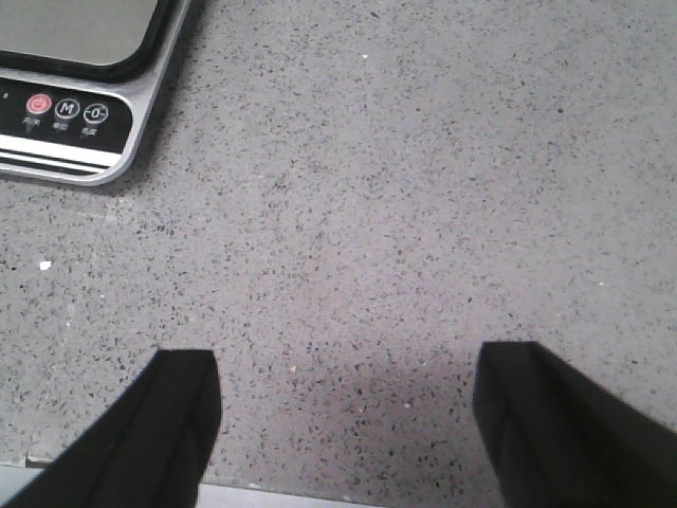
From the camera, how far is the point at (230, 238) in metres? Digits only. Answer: 0.267
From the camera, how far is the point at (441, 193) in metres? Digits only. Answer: 0.285
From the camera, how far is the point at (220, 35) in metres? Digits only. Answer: 0.318
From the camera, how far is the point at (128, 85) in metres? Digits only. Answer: 0.272
